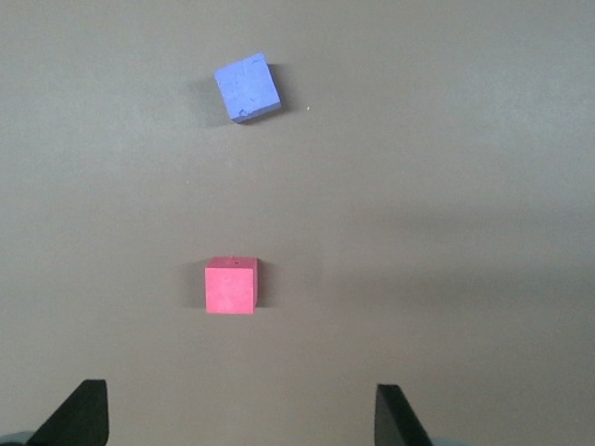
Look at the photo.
What gripper opening do I need for the pinkish-red cube at x=230, y=285? (Unit: cm)
6.5 cm.
Range to the purple-blue cube at x=247, y=87? (Unit: cm)
51.9 cm.
What is the direct line distance between the pinkish-red cube at x=230, y=285 and the purple-blue cube at x=247, y=87? (Unit: cm)
23.6 cm.
